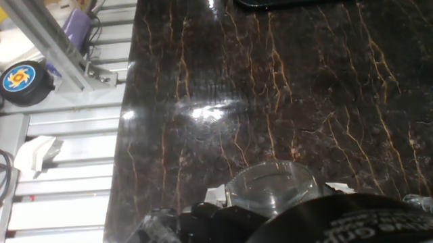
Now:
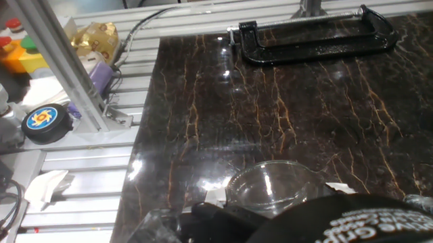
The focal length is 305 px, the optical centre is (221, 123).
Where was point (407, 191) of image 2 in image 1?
[401, 151]
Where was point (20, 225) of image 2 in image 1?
[14, 193]
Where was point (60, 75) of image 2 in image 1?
[30, 34]
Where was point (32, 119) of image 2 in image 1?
[8, 79]
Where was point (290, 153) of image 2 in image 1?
[285, 113]
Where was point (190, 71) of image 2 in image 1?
[176, 17]
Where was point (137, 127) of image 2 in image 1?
[123, 85]
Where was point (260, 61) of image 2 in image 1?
[253, 5]
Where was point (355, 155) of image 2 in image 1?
[351, 114]
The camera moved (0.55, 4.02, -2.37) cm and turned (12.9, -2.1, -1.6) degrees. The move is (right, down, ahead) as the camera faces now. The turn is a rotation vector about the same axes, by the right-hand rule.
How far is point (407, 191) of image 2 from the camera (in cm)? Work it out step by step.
Same point in image 1: (401, 151)
Lens distortion: small
Without the rotation = (401, 151) rotated by (-12.9, 2.1, 1.6) degrees = (424, 230)
Shift in y = 230 - 191 = 39 px
Pixels from centre = 230 - 123 = 107 px
Depth = (focal length × move down - pixels from centre × move ahead) / shift = (305 × 4.02 - 107 × (-2.37)) / 39 = (1226.1 - (-253.59)) / 39 = 1479.69 / 39 = 37.9 cm
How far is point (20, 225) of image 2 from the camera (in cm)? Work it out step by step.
Same point in image 1: (14, 193)
Lens distortion: small
Without the rotation = (14, 193) rotated by (-12.9, 2.1, 1.6) degrees = (12, 262)
Shift in y = 262 - 225 = 37 px
Pixels from centre = 262 - 123 = 139 px
Depth = (focal length × move down - pixels from centre × move ahead) / shift = (305 × 4.02 - 139 × (-2.37)) / 37 = (1226.1 - (-329.43)) / 37 = 1555.53 / 37 = 42.0 cm
